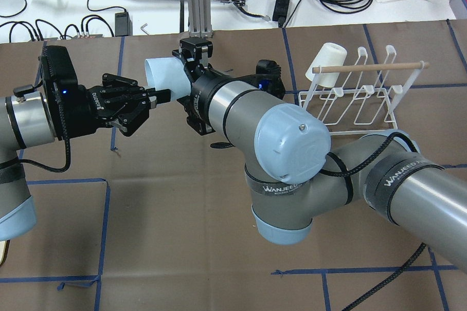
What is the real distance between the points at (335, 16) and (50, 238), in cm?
109.8
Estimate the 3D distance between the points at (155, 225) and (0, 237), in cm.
37.4
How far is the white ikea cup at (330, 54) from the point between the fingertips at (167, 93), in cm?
44.8
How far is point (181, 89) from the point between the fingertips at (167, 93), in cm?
2.4
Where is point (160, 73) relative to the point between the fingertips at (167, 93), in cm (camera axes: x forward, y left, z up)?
-1.7, 1.0, 2.7
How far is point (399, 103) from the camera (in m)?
0.930
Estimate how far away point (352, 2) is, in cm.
121.2
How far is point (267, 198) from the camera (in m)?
0.431
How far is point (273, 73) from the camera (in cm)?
50.3
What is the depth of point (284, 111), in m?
0.373
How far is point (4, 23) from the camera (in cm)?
124.3
